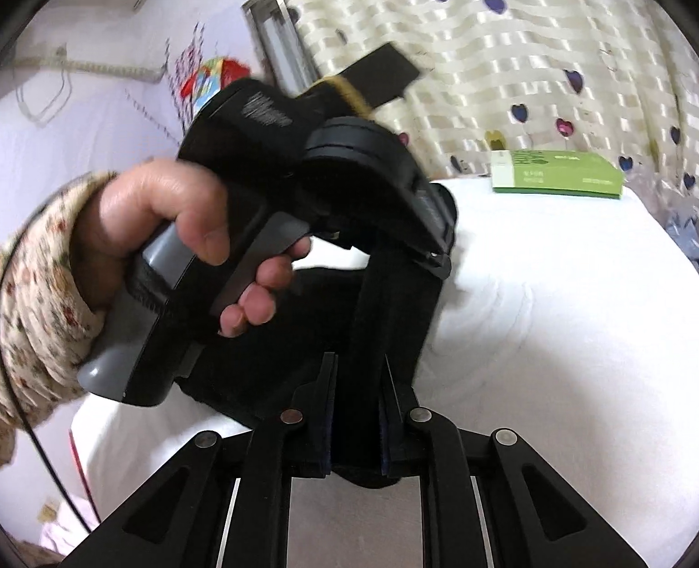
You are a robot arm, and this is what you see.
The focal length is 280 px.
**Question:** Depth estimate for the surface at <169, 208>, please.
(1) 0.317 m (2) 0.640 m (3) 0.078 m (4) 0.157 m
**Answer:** 3

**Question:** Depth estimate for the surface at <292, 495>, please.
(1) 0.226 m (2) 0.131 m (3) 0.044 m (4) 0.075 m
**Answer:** 2

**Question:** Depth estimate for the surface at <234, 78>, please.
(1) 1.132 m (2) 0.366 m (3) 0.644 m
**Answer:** 3

